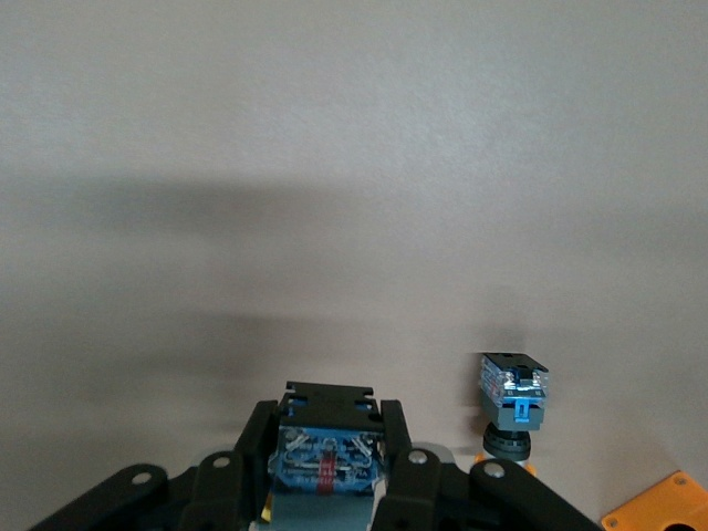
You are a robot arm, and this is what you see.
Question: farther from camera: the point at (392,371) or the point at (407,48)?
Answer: point at (392,371)

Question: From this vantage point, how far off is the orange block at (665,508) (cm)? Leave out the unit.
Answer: 29.6

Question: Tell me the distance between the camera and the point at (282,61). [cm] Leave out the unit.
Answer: 23.4

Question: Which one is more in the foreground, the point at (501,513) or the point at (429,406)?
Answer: point at (501,513)

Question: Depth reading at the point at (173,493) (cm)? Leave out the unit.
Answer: 10.9

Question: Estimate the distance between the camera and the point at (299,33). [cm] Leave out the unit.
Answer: 23.2

